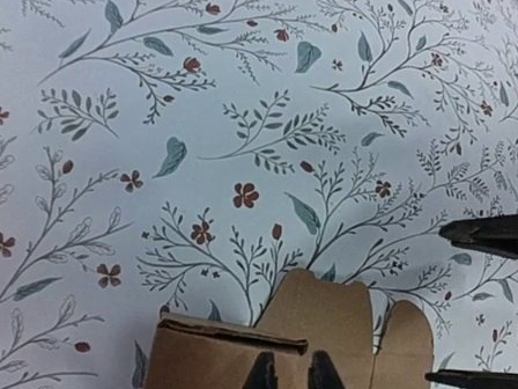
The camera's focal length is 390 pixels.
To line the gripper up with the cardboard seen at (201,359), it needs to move 0.029 meters left.
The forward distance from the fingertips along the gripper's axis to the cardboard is 0.013 meters.
